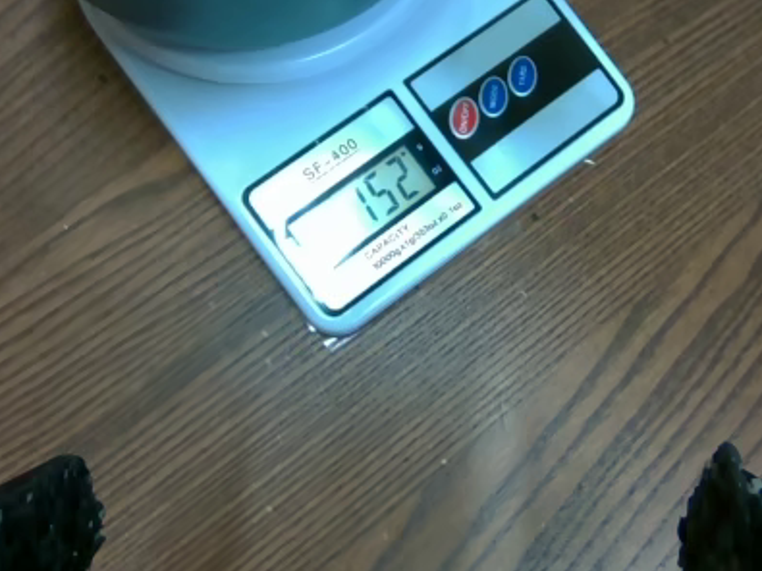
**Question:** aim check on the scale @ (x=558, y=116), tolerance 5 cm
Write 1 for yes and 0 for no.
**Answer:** 0

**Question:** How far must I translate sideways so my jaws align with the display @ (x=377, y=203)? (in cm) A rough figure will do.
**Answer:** 1 to the left

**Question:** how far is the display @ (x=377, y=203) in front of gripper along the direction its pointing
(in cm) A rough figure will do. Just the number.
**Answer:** 14

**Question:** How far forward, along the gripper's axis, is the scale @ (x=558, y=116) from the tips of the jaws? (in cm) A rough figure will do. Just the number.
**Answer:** 17

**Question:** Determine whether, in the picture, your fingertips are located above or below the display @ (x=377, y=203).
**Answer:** below

